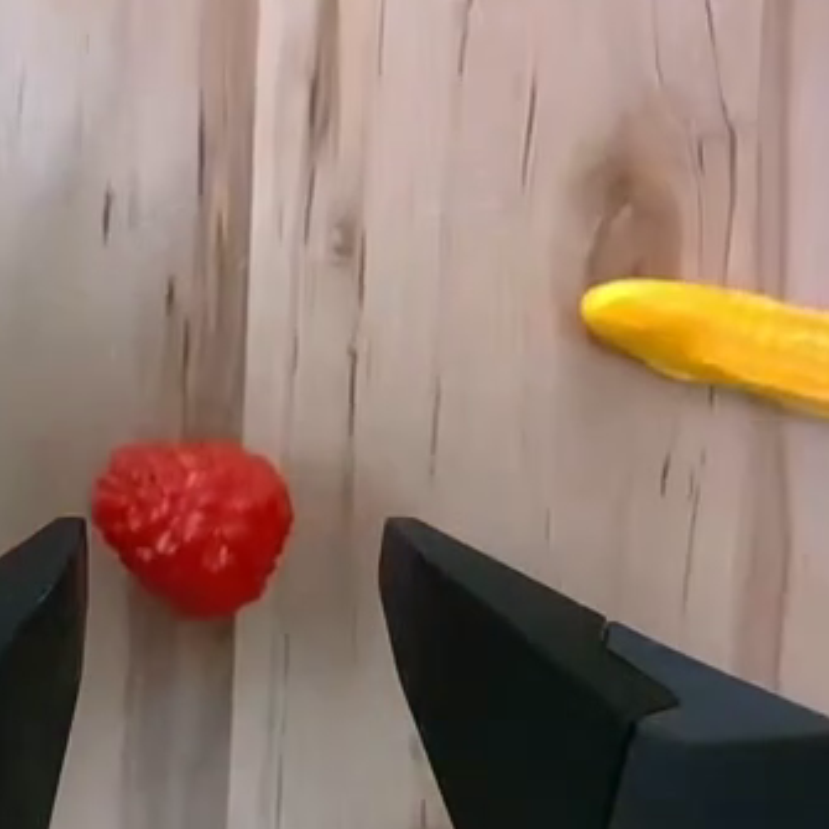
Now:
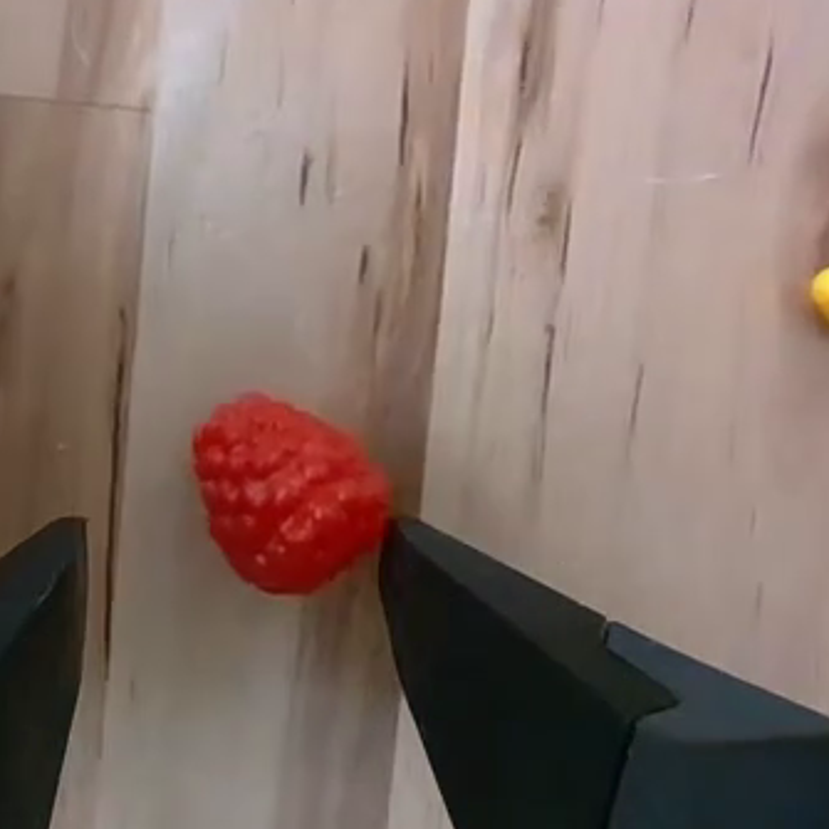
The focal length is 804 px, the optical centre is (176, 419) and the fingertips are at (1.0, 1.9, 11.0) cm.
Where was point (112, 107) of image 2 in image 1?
out of view
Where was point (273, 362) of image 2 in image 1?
[87, 399]
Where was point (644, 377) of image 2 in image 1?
[442, 396]
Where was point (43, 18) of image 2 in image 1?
out of view
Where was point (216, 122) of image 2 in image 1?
[16, 164]
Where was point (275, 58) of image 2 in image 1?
[72, 100]
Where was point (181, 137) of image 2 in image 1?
out of view
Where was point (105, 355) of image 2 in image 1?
out of view
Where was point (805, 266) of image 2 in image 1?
[576, 285]
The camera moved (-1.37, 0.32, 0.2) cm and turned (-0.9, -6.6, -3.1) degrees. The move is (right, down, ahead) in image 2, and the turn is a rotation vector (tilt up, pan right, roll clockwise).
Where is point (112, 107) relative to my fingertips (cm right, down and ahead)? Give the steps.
In image 1: out of view, so can't triangulate
Depth ≈ 11.7 cm
Right of the camera = (x - centre x) × depth / focal length = (112 - 176) × 11.7 / 804 = -0.9 cm
Down from the camera = (y - centre y) × depth / focal length = (107 - 419) × 11.7 / 804 = -4.5 cm
From the fingertips = (right, down, depth) - fingertips = (-0.9, -4.5, 11.7) - (1.0, 1.9, 11.0) = (-1.9, -6.4, 0.7) cm
Between the fingers? no
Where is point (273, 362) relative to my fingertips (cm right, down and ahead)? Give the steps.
In image 1: (87, 399)
Lens distortion: small
Without the rotation = (87, 399) rotated by (0.9, 6.6, 3.1) degrees = (181, 384)
Parallax in x = 181 - 273 = -92 px
Pixels from centre = 181 - 176 = 5 px
Depth = (focal length × move right - pixels from centre × move ahead) / parallax = (804 × (-1.37) - 5 × 0.2) / (-92) = (-1101.48 - 1) / (-92) = -1102.48 / (-92) = 12.0 cm
Right of the camera = (x - centre x) × depth / focal length = (273 - 176) × 12.0 / 804 = 1.4 cm
Down from the camera = (y - centre y) × depth / focal length = (362 - 419) × 12.0 / 804 = -0.9 cm
From the fingertips = (right, down, depth) - fingertips = (1.4, -0.9, 12.0) - (1.0, 1.9, 11.0) = (0.4, -2.8, 1.0) cm
Between the fingers? no
